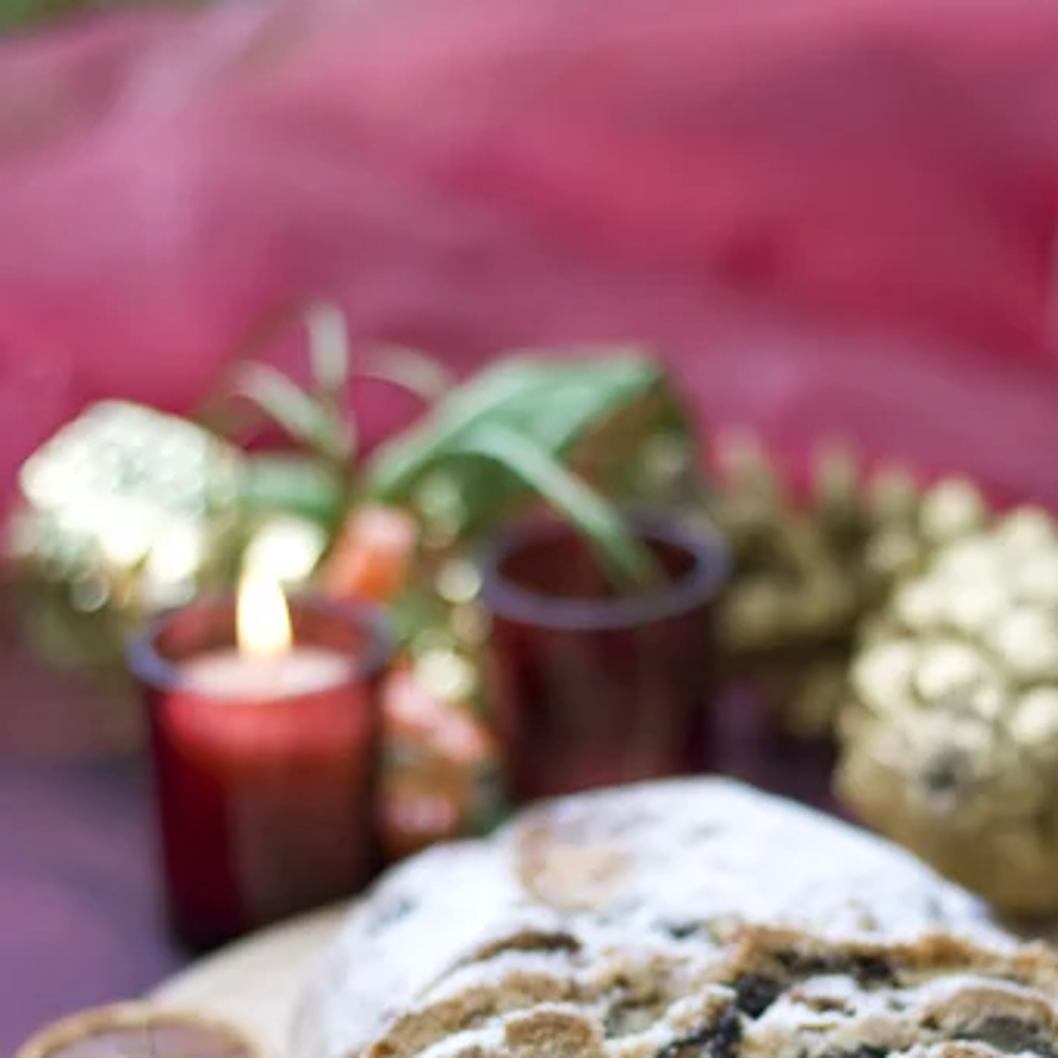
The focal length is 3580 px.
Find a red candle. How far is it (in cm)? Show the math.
Pixel: (262, 755)
Edges: (249, 929), (274, 584)
Span in the image = √((274 − 249)² + (929 − 584)²) = 346 px
True span ≈ 7.2 cm
Distance from the camera = focal length × true span / span in the image = 3580 × 7.2 / 346 = 74.5 cm
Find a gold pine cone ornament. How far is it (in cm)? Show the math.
Pixel: (1019, 715)
Edges: (1009, 913), (1028, 510)
Span in the image = √((1028 − 1009)² + (913 − 510)²) = 403 px
True span ≈ 8.3 cm
Distance from the camera = focal length × true span / span in the image = 3580 × 8.3 / 403 = 73.7 cm
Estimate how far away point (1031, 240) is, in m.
0.988
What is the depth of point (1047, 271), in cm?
98.9
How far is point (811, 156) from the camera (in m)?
0.982
